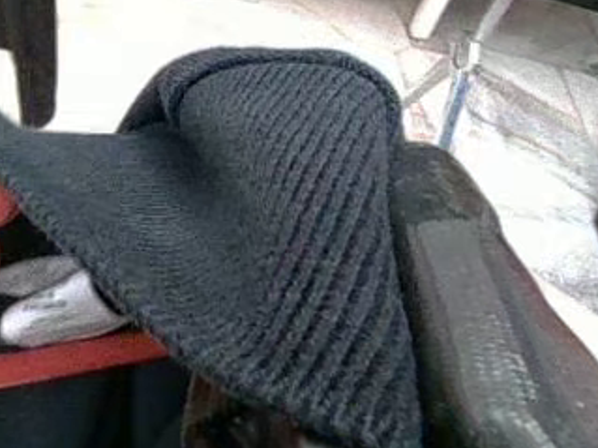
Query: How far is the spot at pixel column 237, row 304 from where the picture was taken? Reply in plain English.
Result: I'd estimate 61 millimeters.
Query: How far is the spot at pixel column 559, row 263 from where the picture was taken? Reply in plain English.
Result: I'd estimate 1328 millimeters.
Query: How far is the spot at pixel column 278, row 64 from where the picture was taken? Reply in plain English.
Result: I'd estimate 87 millimeters.
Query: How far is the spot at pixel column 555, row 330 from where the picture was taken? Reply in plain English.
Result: I'd estimate 67 millimeters.
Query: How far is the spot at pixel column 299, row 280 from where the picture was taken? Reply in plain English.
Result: I'd estimate 61 millimeters.
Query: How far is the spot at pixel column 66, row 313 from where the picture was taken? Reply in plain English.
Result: I'd estimate 144 millimeters.
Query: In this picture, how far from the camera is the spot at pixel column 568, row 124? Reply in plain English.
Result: 1609 millimeters from the camera.
